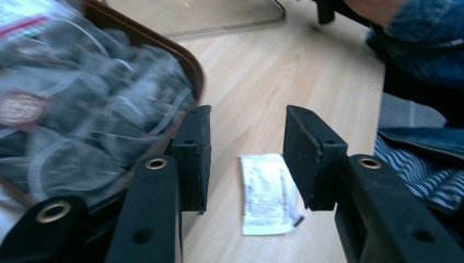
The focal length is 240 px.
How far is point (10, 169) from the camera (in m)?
0.112
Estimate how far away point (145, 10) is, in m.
0.301
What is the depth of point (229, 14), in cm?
34.0
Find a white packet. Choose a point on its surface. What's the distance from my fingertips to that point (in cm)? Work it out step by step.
Where the fingertips would meet: at (253, 135), depth: about 11.2 cm
White packet: at (271, 217), depth: about 18.1 cm
Forward = object depth - fingertip depth = 18.1 - 11.2 = 6.9 cm
Right of the fingertips: about 2.1 cm
Down from the fingertips: about 6.3 cm
Straight-line distance = sqrt(forward^2 + right^2 + down^2) = sqrt(6.9^2 + 2.1^2 + 6.3^2) = 9.6 cm
